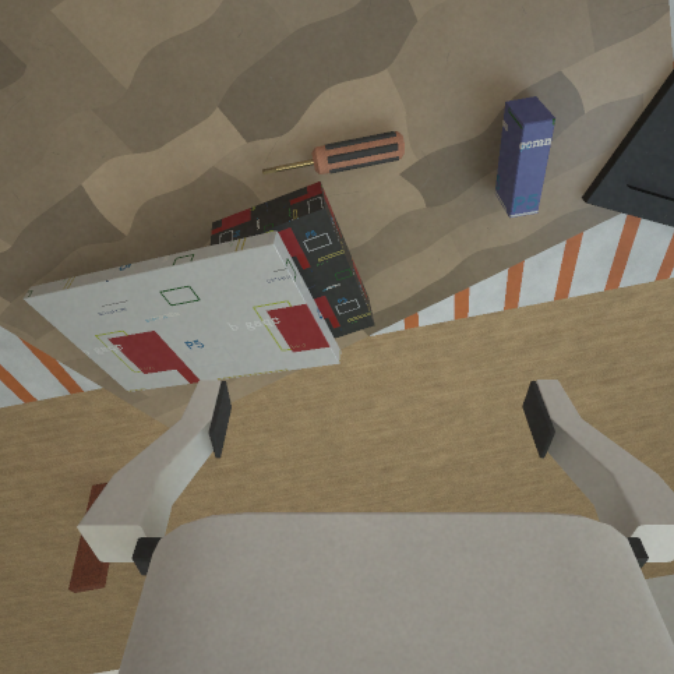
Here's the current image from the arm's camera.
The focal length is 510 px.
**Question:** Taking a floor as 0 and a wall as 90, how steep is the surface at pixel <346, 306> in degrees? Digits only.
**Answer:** 0

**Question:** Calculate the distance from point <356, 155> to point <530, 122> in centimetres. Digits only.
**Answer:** 11.7

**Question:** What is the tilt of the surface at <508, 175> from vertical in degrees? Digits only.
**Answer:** 1

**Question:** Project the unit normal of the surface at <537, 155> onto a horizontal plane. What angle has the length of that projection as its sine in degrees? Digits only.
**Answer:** 0

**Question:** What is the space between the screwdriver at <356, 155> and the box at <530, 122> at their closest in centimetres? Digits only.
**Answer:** 7.5

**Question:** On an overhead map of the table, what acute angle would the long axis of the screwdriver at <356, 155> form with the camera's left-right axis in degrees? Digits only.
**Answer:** 9

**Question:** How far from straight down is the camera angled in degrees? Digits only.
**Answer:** 46

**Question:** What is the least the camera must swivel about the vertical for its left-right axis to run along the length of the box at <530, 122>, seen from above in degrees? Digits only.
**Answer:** 83

